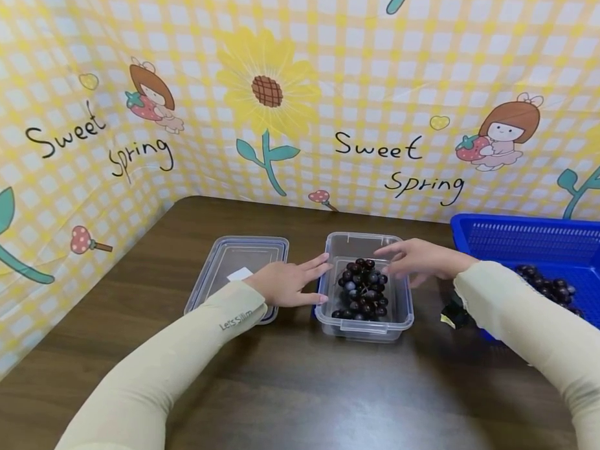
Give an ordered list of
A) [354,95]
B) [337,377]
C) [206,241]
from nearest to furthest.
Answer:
[337,377] → [354,95] → [206,241]

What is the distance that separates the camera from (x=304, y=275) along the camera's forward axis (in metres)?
0.490

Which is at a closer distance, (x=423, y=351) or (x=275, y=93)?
(x=423, y=351)

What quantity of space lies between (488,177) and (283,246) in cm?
43.2

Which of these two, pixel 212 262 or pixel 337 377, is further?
pixel 212 262

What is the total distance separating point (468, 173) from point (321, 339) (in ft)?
1.431

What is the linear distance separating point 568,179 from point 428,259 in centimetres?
40.1

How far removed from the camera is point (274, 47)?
477 millimetres

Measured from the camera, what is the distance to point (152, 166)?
0.748 meters

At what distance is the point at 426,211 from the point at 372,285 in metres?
0.284

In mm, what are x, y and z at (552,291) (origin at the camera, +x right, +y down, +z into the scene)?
(410, 121, 466)

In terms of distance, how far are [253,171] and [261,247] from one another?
184 millimetres

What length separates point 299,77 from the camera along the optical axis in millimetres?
499

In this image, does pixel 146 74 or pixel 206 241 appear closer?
pixel 146 74

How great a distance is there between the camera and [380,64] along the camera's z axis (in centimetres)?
44.8

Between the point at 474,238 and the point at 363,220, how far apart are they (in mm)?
252

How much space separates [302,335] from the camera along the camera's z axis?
49.7cm

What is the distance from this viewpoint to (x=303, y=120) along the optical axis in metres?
0.560

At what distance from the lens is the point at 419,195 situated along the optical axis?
64.3 cm

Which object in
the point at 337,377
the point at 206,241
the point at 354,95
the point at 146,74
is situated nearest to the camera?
the point at 337,377

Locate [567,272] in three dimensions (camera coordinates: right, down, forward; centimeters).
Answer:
(53.7, 10.6, 57.5)

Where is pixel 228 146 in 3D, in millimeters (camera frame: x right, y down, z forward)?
(-142, -174, 659)

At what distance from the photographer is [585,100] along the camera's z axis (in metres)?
0.436
